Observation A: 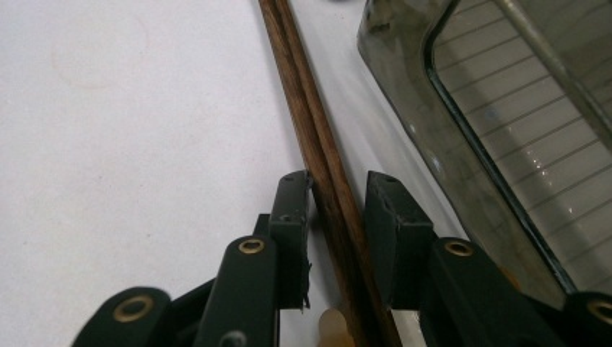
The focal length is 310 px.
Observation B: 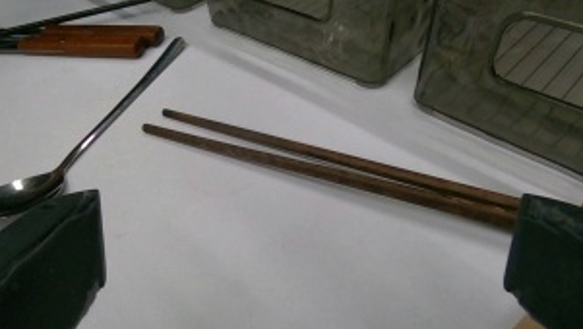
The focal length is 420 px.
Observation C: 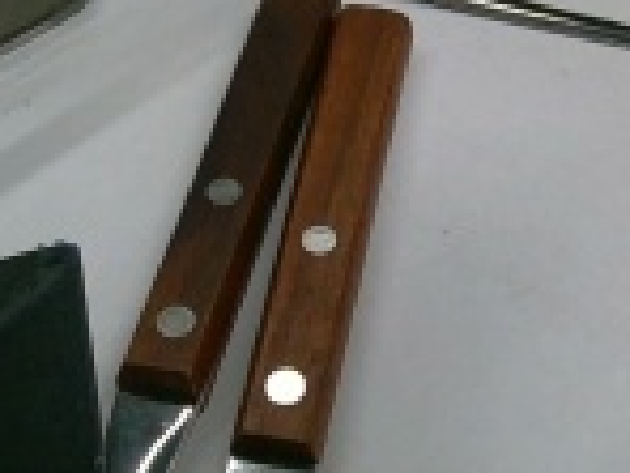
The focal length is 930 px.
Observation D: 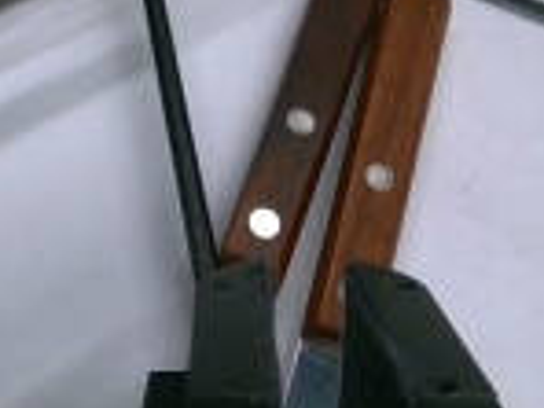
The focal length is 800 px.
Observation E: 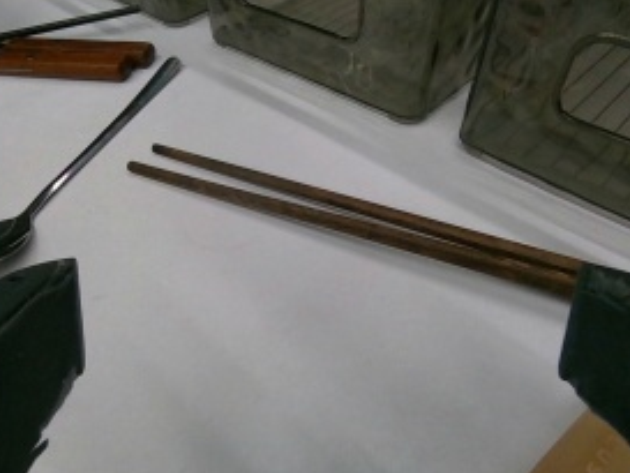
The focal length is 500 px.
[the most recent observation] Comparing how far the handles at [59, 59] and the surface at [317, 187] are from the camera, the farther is the handles at [59, 59].
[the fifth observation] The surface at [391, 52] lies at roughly 0.22 metres from the camera.
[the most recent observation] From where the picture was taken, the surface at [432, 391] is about 0.15 metres away.
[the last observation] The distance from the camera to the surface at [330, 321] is 0.17 metres.
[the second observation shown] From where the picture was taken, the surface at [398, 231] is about 0.17 metres away.
